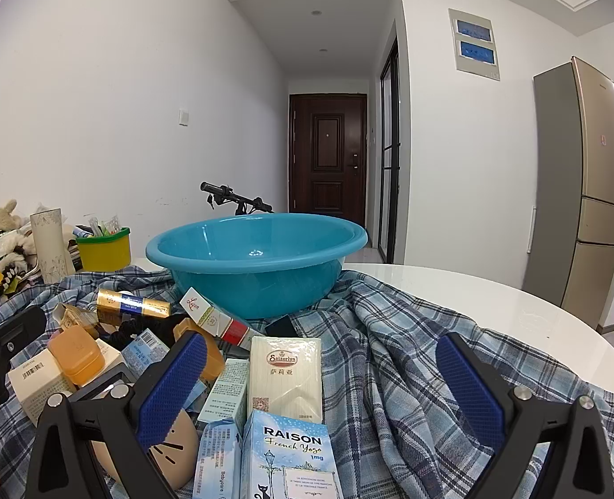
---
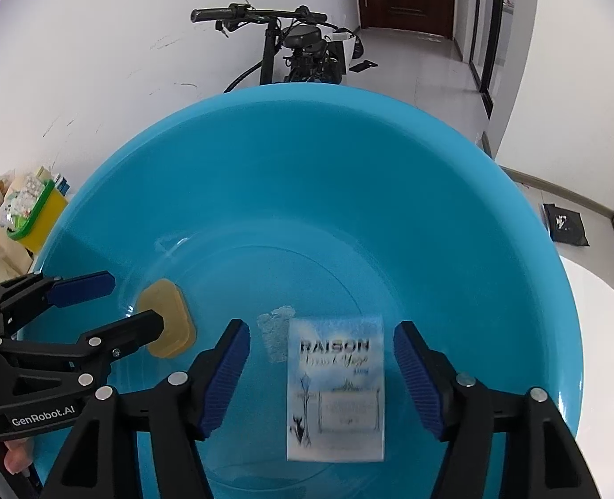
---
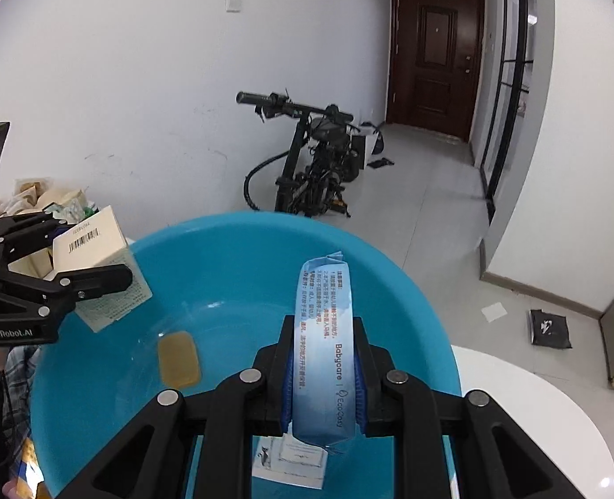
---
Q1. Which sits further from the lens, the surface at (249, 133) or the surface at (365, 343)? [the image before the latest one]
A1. the surface at (249, 133)

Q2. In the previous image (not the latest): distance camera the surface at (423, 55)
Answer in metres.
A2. That's 2.04 m.

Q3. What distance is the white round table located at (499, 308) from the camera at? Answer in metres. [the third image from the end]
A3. It's roughly 0.36 m from the lens.

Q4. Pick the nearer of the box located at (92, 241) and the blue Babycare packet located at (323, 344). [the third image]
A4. I'd say the blue Babycare packet.

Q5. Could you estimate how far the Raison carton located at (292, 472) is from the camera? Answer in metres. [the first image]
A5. Maybe 0.12 m.

